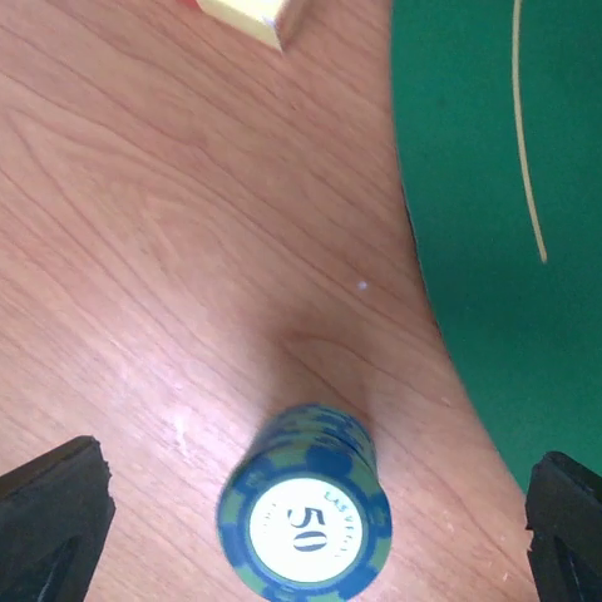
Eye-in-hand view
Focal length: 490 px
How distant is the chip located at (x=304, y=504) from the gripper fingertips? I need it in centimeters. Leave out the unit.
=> 2.1
